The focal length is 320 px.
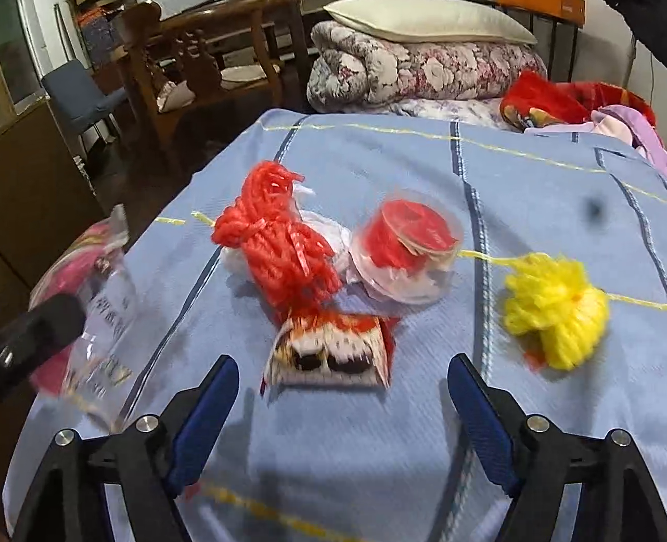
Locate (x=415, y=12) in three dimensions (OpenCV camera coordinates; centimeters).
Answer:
(23.4, -76.3, 69.4)

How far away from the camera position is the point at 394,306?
159 mm

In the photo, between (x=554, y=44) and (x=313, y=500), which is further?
(x=554, y=44)

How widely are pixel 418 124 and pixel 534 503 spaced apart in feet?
1.05

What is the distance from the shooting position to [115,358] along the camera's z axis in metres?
0.16

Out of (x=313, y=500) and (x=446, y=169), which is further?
(x=446, y=169)

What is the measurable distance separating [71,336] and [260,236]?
0.09 m

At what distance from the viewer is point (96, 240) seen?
10.4cm

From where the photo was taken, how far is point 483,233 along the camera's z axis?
18.2 cm

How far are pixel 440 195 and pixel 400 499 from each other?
0.611 ft

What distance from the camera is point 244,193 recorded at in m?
0.15

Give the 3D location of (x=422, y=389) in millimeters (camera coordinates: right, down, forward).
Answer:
(38, 51, 129)

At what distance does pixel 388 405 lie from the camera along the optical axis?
0.13 metres

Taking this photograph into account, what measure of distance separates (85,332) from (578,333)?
0.20m

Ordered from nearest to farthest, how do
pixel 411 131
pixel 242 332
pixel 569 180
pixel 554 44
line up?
pixel 242 332 → pixel 569 180 → pixel 411 131 → pixel 554 44

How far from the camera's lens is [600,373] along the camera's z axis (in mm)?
97

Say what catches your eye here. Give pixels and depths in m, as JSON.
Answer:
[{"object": "yellow yarn ball", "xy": [556, 306], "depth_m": 0.106}, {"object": "red lid", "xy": [405, 248], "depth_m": 0.141}, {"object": "pillow", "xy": [426, 20], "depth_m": 0.688}]

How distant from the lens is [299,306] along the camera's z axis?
0.455 feet
